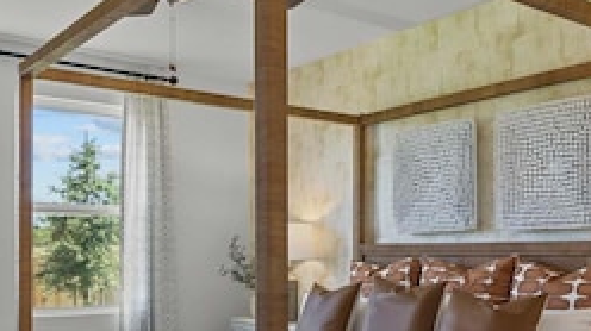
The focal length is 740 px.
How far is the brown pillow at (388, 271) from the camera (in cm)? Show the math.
Endpoints: (350, 270), (420, 272)
Real size ≈ 40.3 cm
Size in the image = √((420 − 350)² + (272 − 270)²) = 70 px
Distance = focal length × real size / size in the image = 740 × 40.3 / 70 = 426.0 cm
